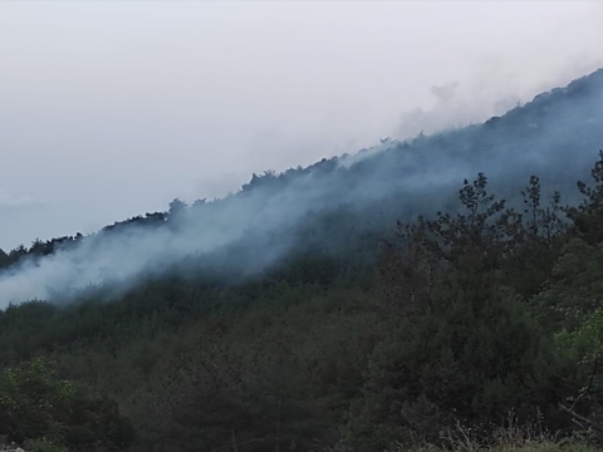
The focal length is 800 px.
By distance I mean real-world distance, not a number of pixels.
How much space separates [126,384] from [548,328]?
38.6 metres

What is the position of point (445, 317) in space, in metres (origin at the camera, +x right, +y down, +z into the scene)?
(1.99, 1.26, 11.11)

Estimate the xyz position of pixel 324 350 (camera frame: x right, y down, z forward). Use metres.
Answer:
(1.04, 5.59, 35.96)

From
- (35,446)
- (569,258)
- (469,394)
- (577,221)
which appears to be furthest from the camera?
(577,221)

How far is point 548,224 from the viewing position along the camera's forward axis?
128 feet

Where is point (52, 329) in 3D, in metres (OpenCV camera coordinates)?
(-20.42, 8.49, 66.10)

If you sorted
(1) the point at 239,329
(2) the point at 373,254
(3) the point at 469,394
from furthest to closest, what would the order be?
(2) the point at 373,254 > (1) the point at 239,329 > (3) the point at 469,394

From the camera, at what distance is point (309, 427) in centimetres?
2461

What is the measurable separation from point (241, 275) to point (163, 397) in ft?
151

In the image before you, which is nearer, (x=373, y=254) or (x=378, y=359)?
(x=378, y=359)

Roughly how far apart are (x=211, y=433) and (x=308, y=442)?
3029 millimetres

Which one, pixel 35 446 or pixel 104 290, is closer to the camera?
pixel 35 446

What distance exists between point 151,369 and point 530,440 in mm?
49045

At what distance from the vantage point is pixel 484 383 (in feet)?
34.1

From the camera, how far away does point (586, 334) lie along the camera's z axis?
12.5 meters

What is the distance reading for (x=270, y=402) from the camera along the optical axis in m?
24.4

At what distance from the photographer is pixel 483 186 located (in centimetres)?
3725

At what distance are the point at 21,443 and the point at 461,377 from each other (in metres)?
12.7

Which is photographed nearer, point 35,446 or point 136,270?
point 35,446

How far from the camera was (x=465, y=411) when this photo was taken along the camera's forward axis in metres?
10.5

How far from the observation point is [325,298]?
59484 millimetres

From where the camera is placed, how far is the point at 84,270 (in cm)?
7554

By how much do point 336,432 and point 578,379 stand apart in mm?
13988
